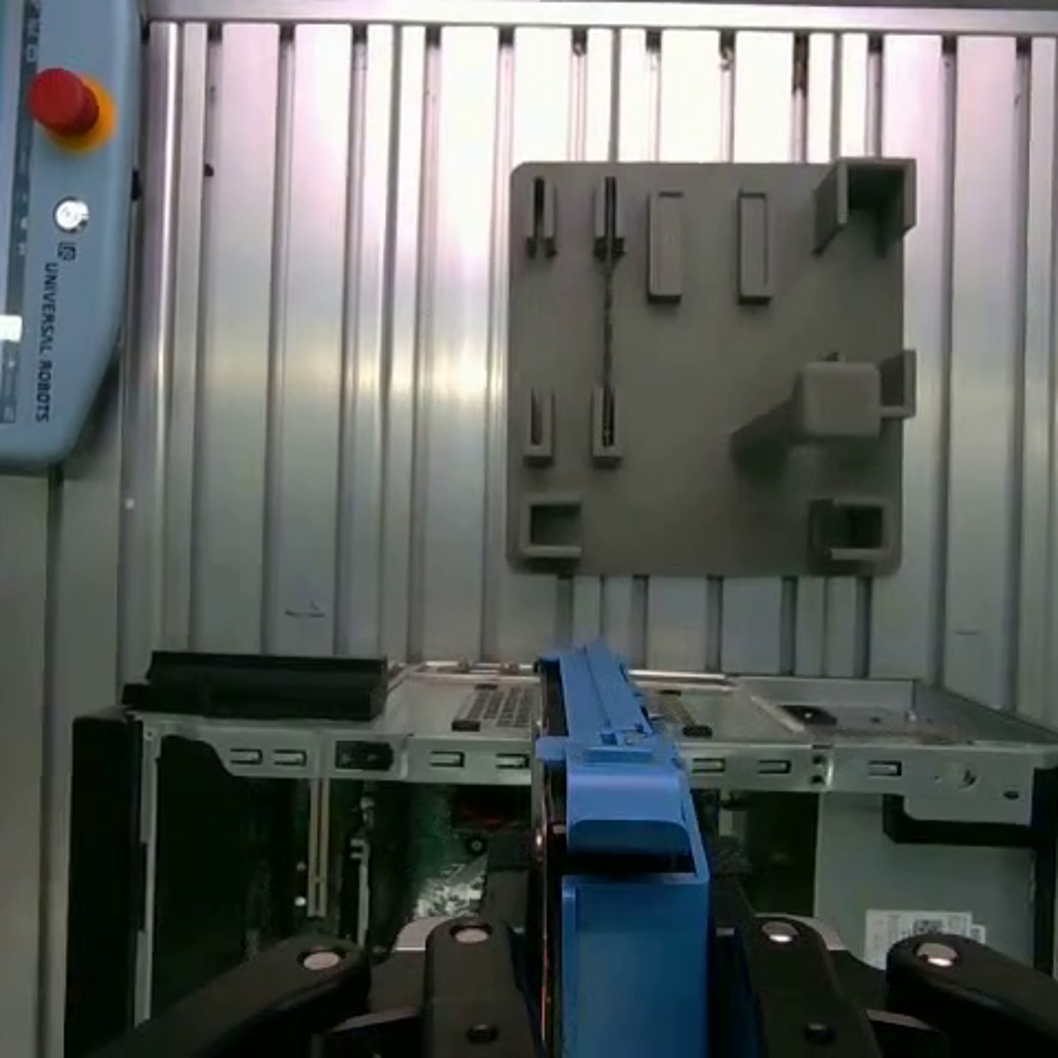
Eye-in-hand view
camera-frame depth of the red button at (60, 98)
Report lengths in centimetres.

41.4

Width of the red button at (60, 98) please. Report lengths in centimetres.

3.0

